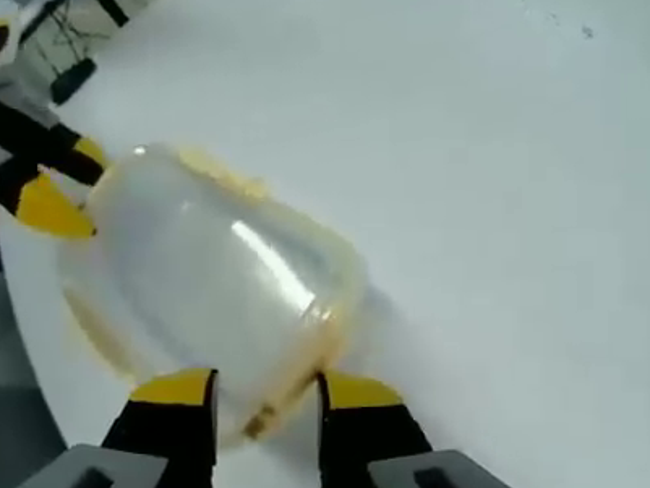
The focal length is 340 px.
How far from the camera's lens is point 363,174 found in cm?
23.1

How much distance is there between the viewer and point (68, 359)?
8.90 inches

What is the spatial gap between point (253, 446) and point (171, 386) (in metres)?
0.123

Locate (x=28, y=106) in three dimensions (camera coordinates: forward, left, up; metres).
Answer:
(0.158, 0.204, 0.093)

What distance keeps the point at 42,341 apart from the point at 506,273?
38.4cm

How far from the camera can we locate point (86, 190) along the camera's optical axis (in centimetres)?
29.9

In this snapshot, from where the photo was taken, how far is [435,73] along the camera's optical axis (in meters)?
0.251

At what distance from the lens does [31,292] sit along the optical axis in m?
0.265

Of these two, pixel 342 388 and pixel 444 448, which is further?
pixel 444 448

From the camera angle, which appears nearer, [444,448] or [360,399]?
[360,399]

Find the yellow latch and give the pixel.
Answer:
[261, 420]

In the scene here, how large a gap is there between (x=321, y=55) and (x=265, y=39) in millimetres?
83

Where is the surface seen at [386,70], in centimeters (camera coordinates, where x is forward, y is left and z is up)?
(26.4, -5.8, 14.4)

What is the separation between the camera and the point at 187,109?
305mm

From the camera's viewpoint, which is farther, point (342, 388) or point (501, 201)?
point (501, 201)

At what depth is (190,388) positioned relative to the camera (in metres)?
0.087

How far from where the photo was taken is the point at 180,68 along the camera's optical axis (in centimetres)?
34.0

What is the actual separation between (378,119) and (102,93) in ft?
1.287
